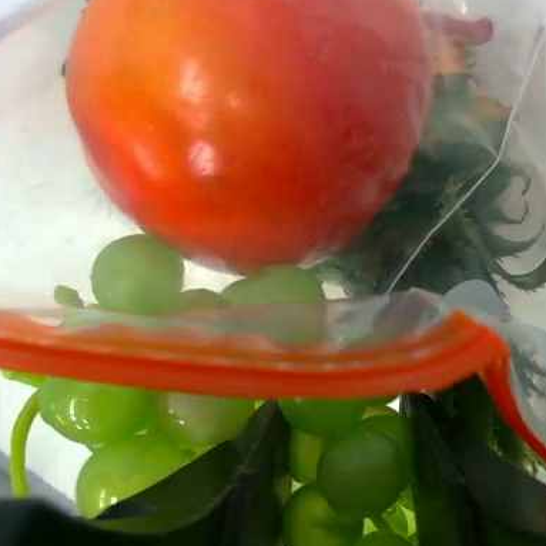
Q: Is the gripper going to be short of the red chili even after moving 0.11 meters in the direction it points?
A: Yes
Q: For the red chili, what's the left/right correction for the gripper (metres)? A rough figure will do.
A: Right 0.05 meters
